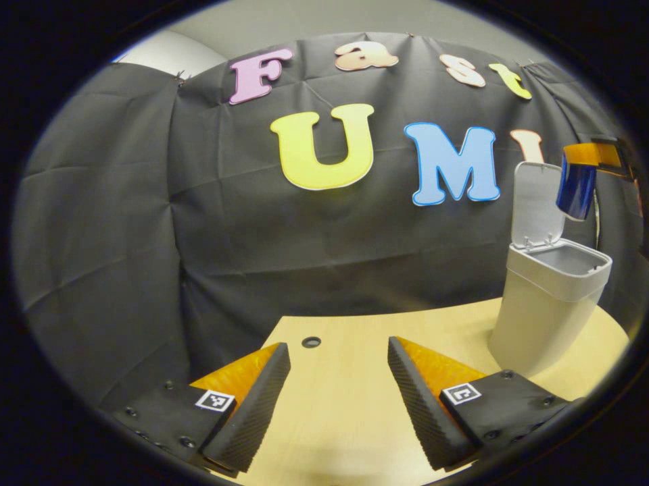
the surface at (281,224) camera range:
84.5 centimetres
deeper object, the surface at (433,380) vs the surface at (285,339):
The surface at (285,339)
the surface at (230,161) to the surface at (449,307) straight line:
116.3 centimetres
more distant of the surface at (391,348) / the surface at (230,161):
The surface at (230,161)
the surface at (331,140) depth (from camera):
76.2 centimetres
